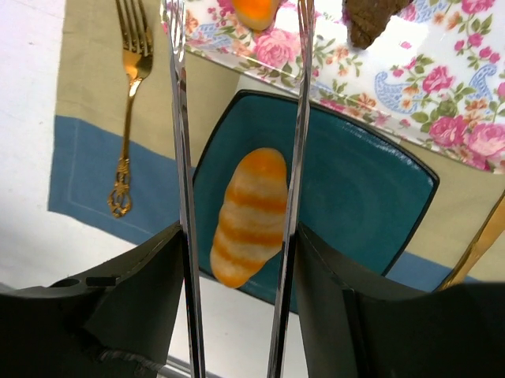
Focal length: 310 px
how far r the fingers from the teal plate at pixel [368, 192]
Answer:
141 mm
